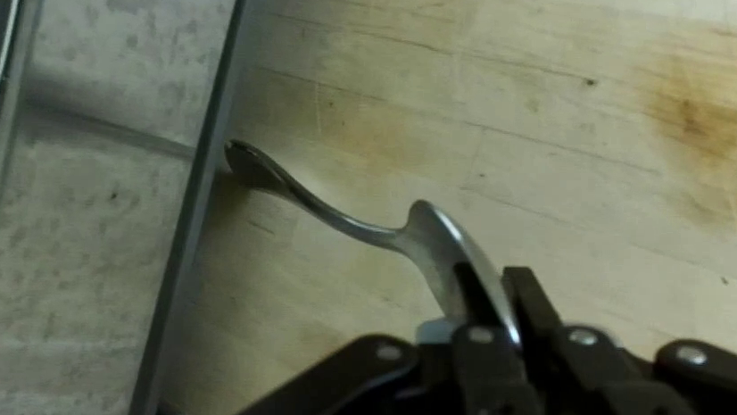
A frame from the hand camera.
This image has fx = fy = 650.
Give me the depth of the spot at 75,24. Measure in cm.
18.2 centimeters
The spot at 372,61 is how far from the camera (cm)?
26.2 centimeters
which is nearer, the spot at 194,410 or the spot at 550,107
the spot at 550,107
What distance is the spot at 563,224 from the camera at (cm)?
21.9 centimeters
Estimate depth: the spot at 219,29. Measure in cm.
22.2 centimeters
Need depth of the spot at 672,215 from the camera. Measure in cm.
20.2 centimeters
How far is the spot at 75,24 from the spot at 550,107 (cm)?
14.9 centimeters
